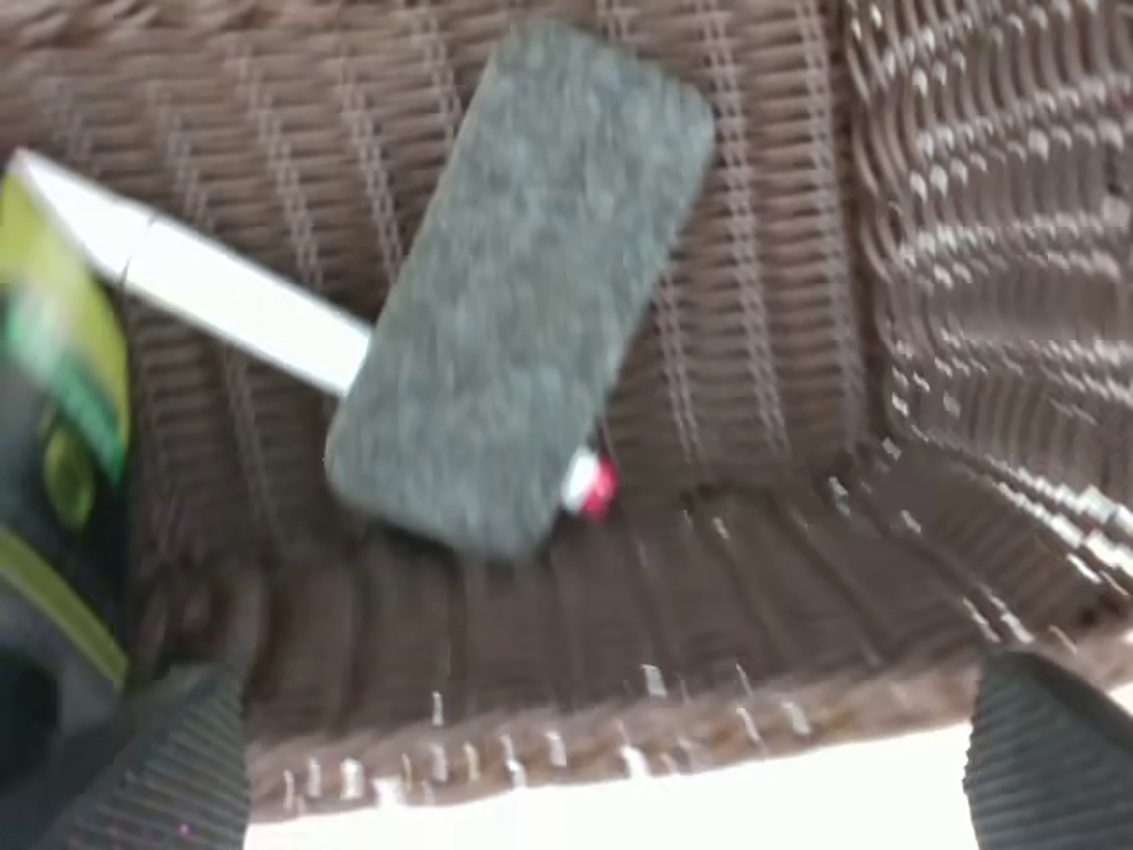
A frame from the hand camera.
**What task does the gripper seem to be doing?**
It seems to be picking up items from, or placing them into, a brown woven basket.

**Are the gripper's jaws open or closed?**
open

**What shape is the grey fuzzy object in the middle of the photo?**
a rectangular block with rounded corners

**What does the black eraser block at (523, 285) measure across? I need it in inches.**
2.0

